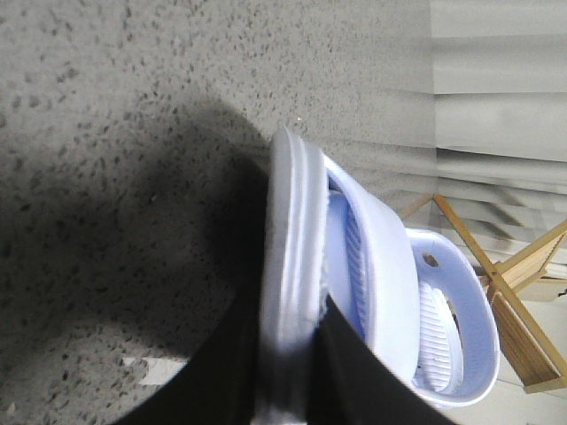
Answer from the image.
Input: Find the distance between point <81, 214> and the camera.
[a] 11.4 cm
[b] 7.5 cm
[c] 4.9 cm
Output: a
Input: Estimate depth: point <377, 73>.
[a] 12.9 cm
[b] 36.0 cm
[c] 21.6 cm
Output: b
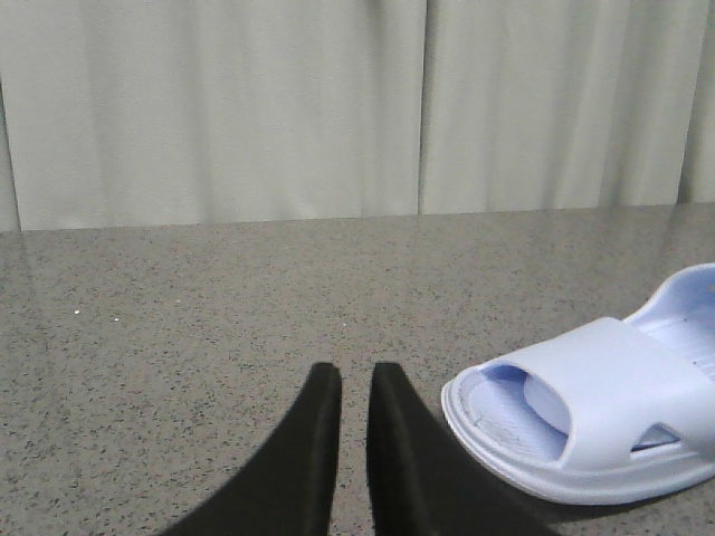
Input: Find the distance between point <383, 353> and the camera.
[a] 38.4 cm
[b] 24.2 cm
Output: a
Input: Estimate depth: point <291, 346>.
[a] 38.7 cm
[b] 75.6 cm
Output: a
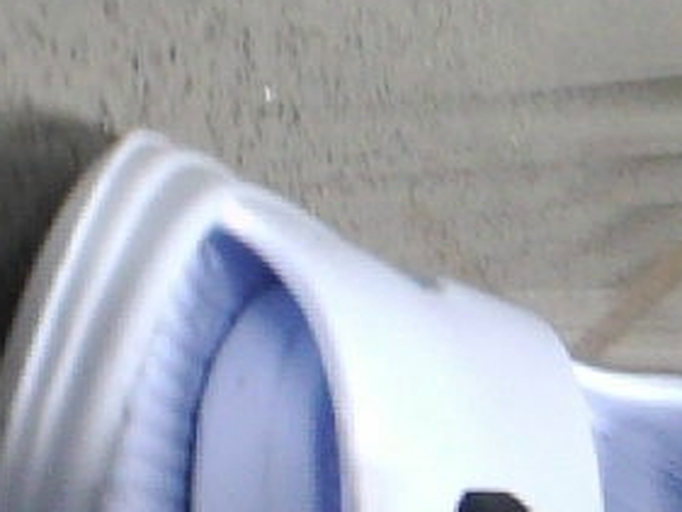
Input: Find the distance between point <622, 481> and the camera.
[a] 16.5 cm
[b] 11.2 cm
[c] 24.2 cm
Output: c
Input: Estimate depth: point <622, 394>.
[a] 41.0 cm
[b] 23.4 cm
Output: b
